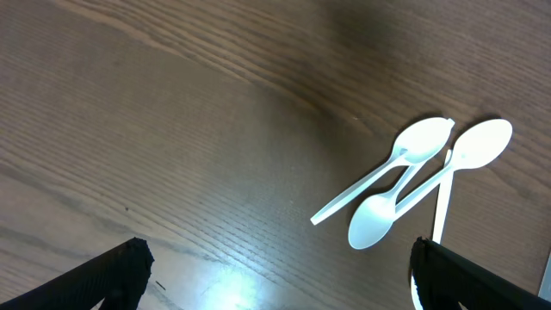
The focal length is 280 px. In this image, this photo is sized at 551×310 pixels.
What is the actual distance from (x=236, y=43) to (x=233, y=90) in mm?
53

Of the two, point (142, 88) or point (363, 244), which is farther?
point (142, 88)

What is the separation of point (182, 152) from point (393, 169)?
22.3cm

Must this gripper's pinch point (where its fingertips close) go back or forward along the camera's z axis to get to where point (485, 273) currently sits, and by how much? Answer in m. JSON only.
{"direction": "back", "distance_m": 0.027}

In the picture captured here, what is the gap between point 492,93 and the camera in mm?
294

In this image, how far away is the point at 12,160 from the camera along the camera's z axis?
30.2 centimetres

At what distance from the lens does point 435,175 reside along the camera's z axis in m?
0.288

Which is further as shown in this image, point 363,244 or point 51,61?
point 51,61

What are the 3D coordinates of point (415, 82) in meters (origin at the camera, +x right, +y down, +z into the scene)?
(0.147, -0.078, 0.297)

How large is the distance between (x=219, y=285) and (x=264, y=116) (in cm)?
18.3

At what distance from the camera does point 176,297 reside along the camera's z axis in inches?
11.43

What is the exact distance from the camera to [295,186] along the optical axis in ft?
0.963

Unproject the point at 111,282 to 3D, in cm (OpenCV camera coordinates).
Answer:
(-4.5, 3.5, 7.5)

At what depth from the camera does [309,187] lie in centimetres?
29.3

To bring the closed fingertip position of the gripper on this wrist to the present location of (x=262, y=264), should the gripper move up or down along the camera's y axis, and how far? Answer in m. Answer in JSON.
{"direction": "down", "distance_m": 0.080}

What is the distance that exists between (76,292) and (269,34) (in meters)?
0.293

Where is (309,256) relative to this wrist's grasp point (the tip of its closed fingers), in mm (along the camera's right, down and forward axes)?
(34, 71, 194)

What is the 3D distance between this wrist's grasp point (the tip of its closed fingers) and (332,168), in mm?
208

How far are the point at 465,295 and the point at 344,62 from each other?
0.880ft

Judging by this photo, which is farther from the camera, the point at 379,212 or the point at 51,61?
the point at 51,61

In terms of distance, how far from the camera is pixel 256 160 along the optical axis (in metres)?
0.296

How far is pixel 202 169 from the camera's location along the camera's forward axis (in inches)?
11.70

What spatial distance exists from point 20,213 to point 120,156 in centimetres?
12.5

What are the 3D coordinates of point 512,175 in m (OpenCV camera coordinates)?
(0.246, 0.021, 0.289)

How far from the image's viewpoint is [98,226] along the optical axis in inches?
11.66
